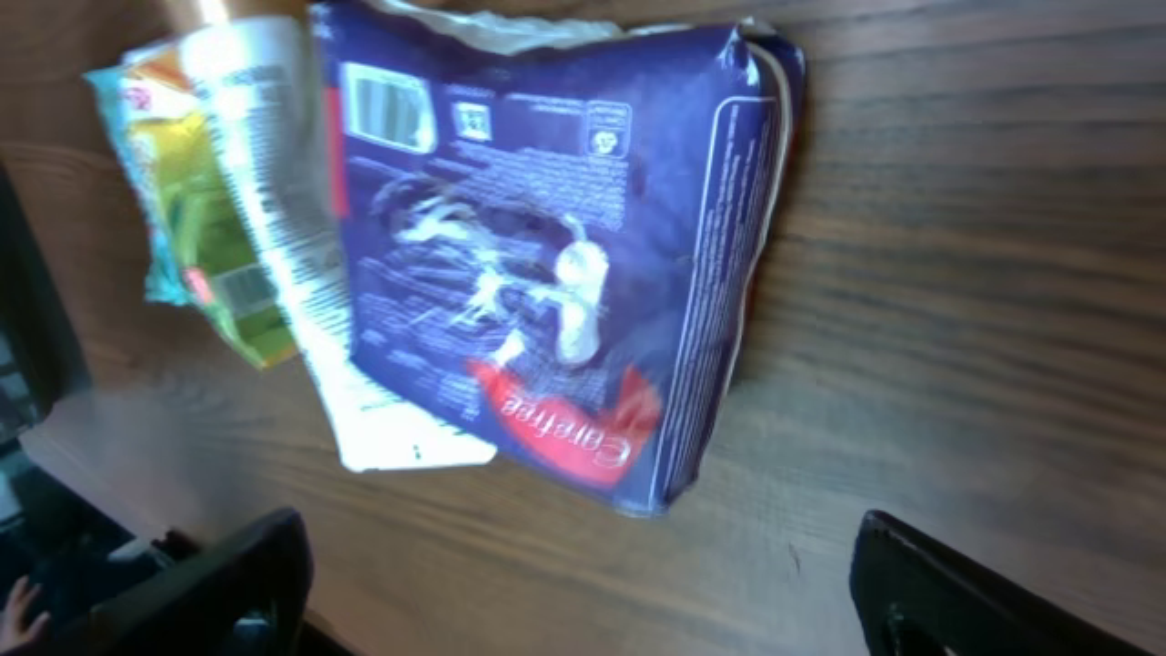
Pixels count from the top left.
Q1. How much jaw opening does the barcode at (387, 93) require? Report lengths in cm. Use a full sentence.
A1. The real-world width of the barcode at (387, 93) is close to 1.9 cm.

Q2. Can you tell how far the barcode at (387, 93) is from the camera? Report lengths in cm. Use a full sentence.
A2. As far as I can tell, the barcode at (387, 93) is 15.3 cm from the camera.

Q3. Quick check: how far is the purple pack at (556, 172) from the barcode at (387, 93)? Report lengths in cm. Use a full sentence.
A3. Going straight from the purple pack at (556, 172) to the barcode at (387, 93) covers 5.4 cm.

